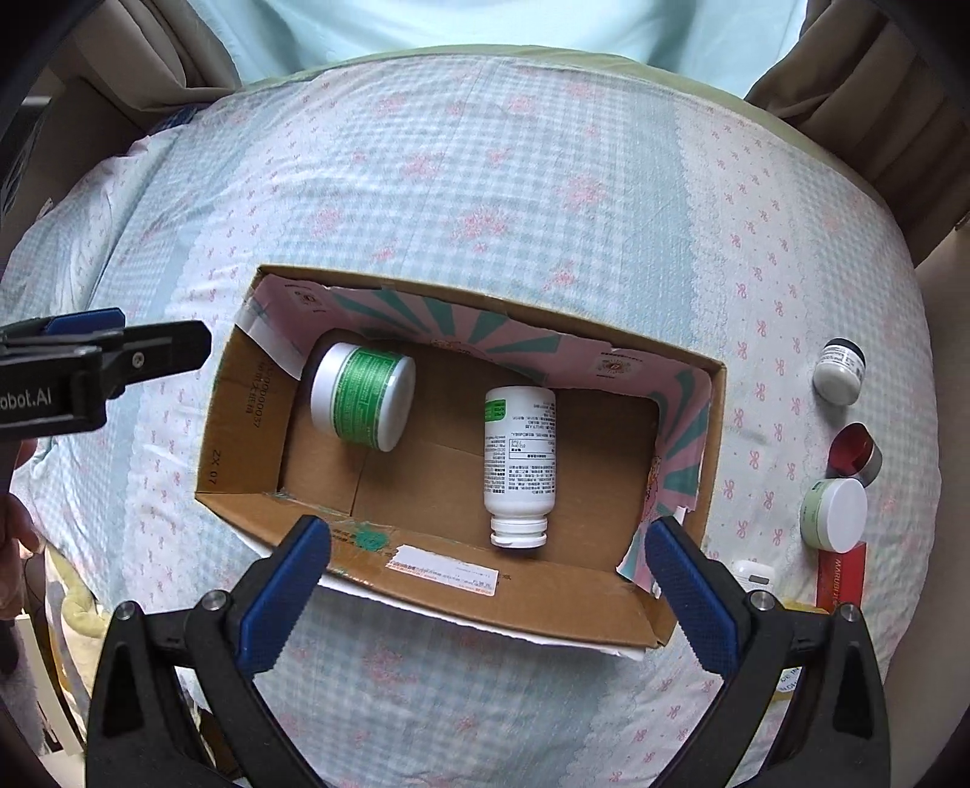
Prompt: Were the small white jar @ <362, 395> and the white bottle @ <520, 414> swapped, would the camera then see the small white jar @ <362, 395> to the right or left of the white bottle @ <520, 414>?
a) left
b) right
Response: b) right

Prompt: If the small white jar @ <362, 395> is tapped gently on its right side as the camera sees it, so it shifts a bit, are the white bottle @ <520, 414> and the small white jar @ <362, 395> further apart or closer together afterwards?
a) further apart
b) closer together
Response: a) further apart

